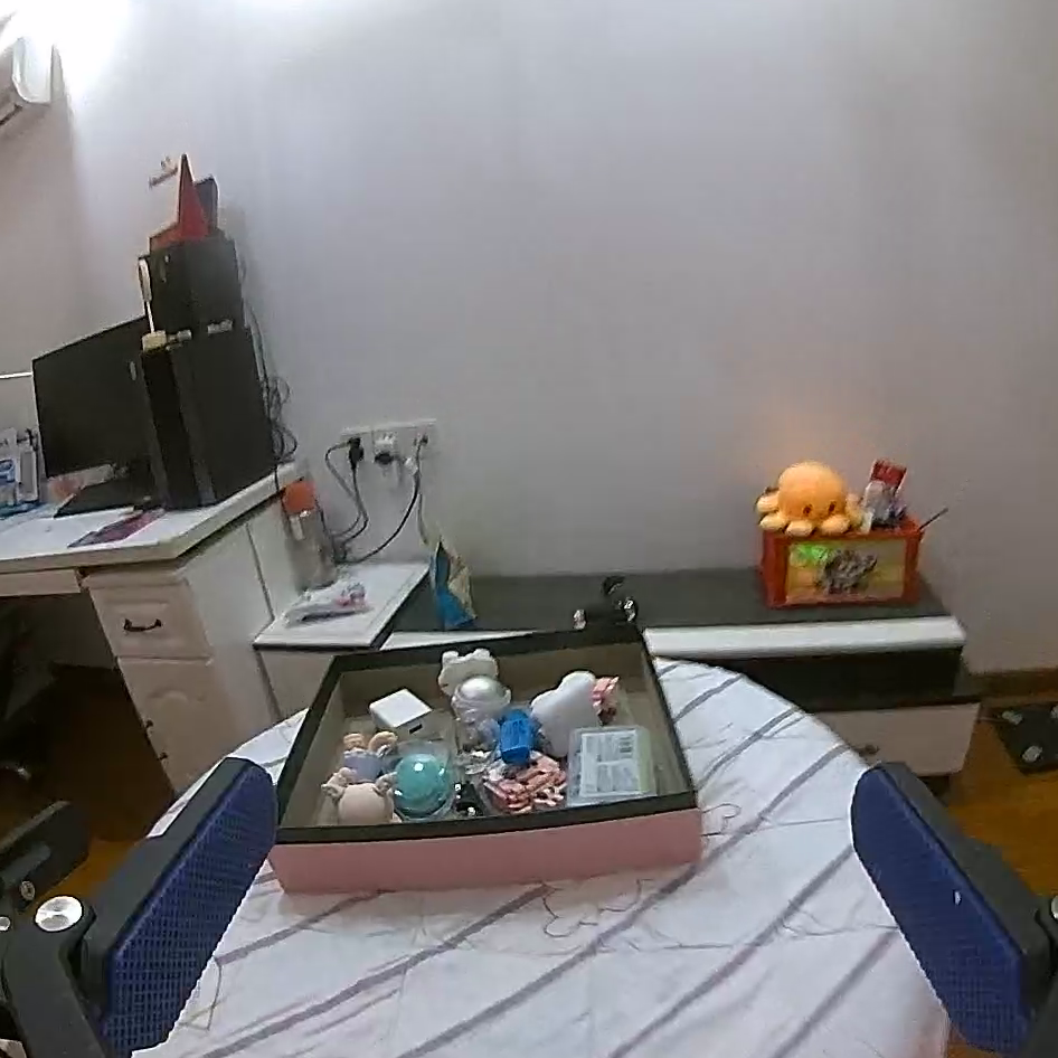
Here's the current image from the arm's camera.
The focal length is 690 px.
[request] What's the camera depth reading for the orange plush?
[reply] 1.3 meters
